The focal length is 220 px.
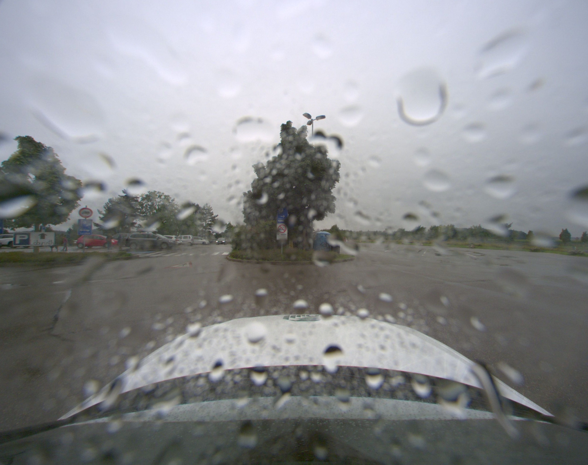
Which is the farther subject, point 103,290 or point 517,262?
point 517,262

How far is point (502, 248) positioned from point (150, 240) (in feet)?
154

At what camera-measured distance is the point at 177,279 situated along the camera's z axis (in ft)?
24.4

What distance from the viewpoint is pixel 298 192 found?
13630mm

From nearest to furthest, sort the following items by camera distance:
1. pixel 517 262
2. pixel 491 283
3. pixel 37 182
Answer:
pixel 491 283 < pixel 37 182 < pixel 517 262

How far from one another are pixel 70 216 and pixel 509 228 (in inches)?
3971

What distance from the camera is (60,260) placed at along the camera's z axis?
442 inches

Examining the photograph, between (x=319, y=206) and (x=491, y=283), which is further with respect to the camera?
(x=319, y=206)

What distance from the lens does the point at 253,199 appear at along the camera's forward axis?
74.1ft

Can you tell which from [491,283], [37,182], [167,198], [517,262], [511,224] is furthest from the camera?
[511,224]

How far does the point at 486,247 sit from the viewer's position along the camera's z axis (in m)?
35.5

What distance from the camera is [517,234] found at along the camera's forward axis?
70303 millimetres

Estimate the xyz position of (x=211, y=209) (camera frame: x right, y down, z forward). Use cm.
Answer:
(-2751, -685, 7008)

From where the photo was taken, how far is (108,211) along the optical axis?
5582cm

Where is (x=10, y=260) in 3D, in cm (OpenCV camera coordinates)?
(-1368, 136, 1045)

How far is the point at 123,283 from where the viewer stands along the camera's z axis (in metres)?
6.80

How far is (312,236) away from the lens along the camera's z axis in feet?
54.1

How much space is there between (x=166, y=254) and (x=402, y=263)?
2283 cm

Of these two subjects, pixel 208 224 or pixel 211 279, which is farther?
pixel 208 224

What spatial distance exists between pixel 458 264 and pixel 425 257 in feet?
14.7

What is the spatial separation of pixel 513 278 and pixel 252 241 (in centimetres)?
1351

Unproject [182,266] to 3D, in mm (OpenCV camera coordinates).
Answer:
(-5290, 1598, 10048)

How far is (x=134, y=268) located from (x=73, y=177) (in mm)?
7530
